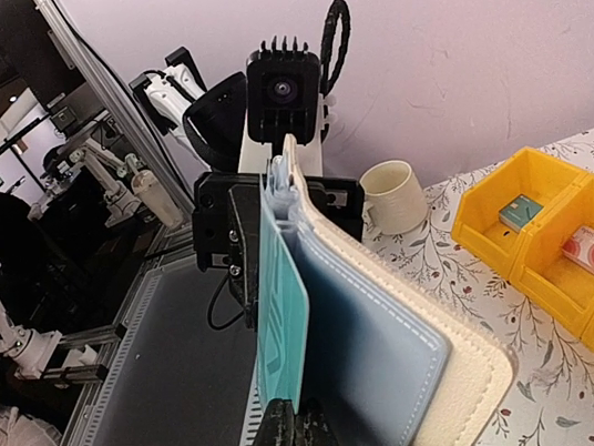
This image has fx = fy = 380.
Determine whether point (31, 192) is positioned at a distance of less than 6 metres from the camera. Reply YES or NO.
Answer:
YES
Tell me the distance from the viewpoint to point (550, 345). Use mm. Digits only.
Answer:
342
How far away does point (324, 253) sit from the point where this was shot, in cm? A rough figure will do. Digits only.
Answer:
8
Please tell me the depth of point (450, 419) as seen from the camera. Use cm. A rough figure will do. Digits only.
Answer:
6
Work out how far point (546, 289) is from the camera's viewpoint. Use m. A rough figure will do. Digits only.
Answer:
0.35
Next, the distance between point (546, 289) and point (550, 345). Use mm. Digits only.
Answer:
65
